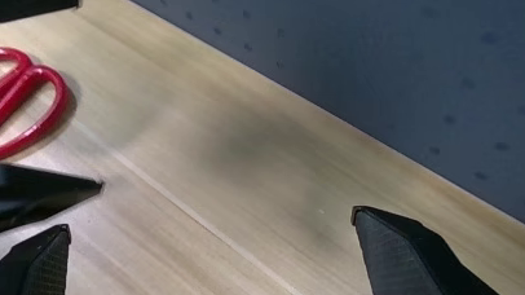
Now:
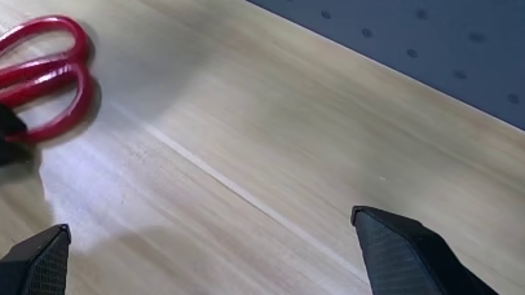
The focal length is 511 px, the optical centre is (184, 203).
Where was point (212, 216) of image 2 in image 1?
[170, 238]
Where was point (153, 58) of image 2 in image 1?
[124, 92]
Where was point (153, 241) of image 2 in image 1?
[114, 258]
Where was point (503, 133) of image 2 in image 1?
[426, 179]
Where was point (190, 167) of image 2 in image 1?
[153, 193]
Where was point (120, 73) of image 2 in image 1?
[93, 103]
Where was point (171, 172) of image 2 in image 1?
[135, 196]
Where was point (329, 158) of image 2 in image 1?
[277, 191]
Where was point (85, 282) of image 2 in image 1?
out of view
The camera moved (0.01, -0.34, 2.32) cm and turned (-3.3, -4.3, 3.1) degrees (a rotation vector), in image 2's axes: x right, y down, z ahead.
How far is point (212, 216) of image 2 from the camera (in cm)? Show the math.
Same point in image 1: (170, 238)
Lens distortion: small
With the camera's turn undone = (170, 238) rotated by (3.3, 4.3, -3.1) degrees = (209, 208)
Disparity in y = 208 − 216 = -8 px, too small to triangulate
Depth by eye ≈ 22.9 cm
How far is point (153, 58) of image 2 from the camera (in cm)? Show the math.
Same point in image 1: (124, 92)
Lens distortion: small
With the camera's turn undone = (124, 92) rotated by (3.3, 4.3, -3.1) degrees = (155, 64)
Disparity in y = 64 − 58 = 6 px, too small to triangulate
Depth by eye ≈ 27.5 cm
